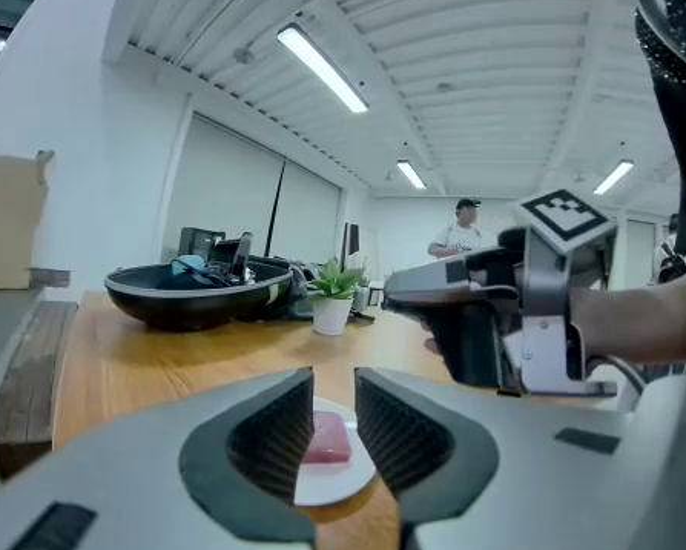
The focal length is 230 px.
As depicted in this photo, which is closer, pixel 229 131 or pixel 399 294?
pixel 399 294

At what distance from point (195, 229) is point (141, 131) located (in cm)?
133.9

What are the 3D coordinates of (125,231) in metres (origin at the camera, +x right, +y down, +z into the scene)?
(-2.335, -0.422, 1.882)

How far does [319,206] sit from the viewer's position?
4677 millimetres

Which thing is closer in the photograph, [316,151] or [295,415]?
[295,415]

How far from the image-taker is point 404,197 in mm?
4786

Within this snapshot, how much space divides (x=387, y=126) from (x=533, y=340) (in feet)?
11.693

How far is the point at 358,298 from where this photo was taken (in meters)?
0.955

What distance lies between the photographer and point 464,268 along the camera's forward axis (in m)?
0.167

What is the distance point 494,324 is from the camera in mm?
174

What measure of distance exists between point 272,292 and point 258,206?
3.395m

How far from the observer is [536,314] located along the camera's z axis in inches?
4.96

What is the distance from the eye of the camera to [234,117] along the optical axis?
8.606ft

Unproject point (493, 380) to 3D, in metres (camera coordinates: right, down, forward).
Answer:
(0.121, 0.087, 0.164)

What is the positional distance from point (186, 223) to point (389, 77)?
9.760 feet

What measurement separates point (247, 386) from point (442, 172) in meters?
4.770

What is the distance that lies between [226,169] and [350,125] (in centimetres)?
196.3

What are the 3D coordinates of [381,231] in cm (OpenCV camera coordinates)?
(85.3, -96.2, 502.5)

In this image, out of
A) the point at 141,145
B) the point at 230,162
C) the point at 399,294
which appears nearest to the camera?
the point at 399,294

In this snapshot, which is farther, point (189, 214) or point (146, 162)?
point (189, 214)

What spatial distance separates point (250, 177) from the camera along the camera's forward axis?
3.273 m

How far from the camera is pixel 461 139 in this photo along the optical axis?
2801 mm

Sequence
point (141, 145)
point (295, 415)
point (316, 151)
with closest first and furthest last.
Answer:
1. point (295, 415)
2. point (141, 145)
3. point (316, 151)
